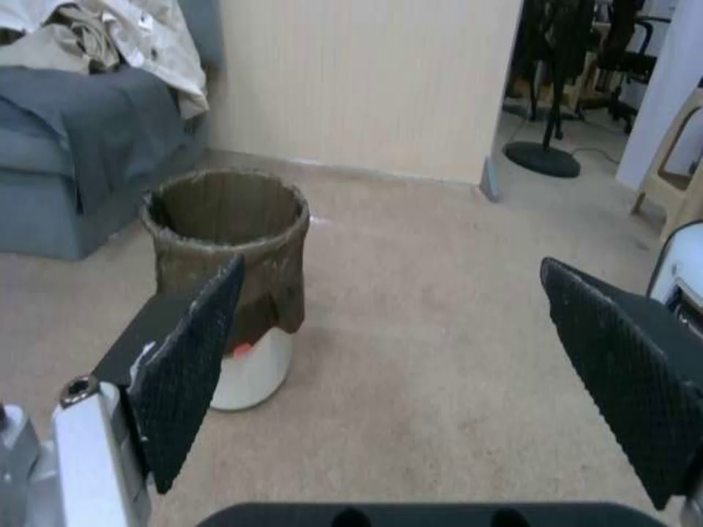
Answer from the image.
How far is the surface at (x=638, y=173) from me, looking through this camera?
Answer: Approx. 166 cm
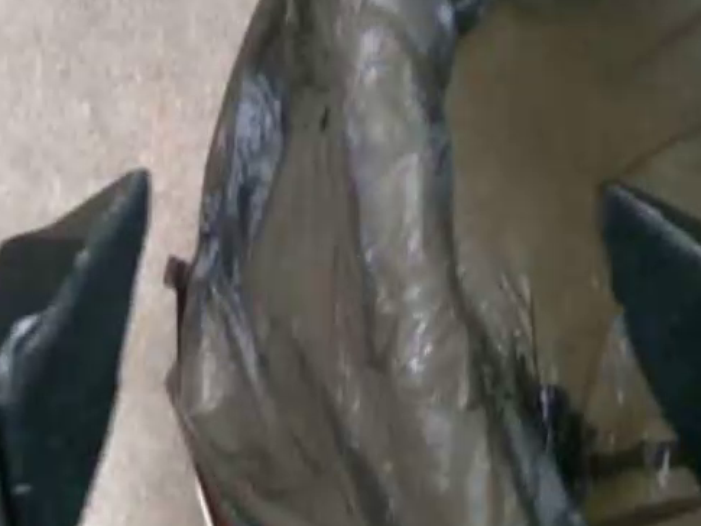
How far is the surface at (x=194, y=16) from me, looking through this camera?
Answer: Approx. 31 cm
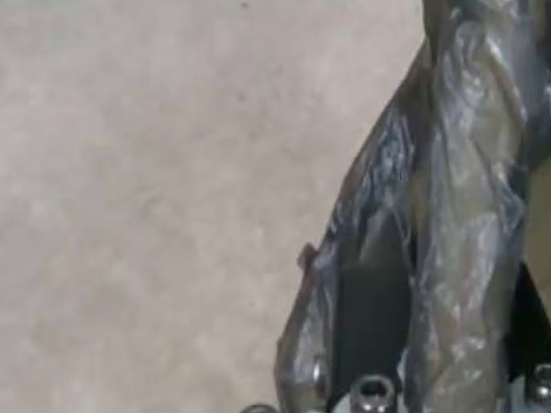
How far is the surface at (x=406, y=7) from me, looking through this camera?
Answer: Approx. 56 cm
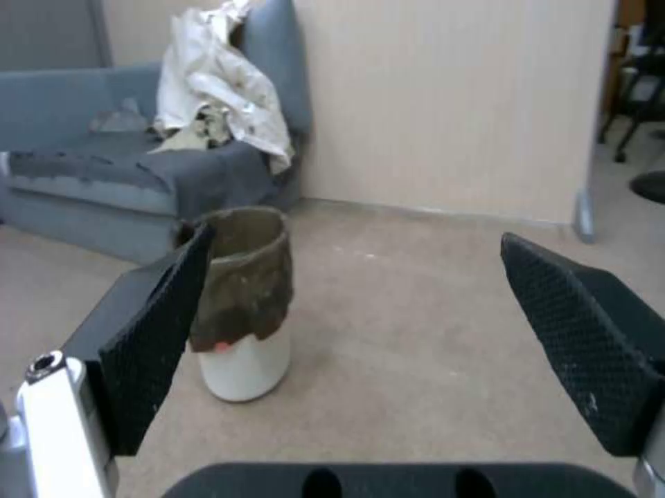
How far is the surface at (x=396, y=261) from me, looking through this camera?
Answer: Approx. 109 cm
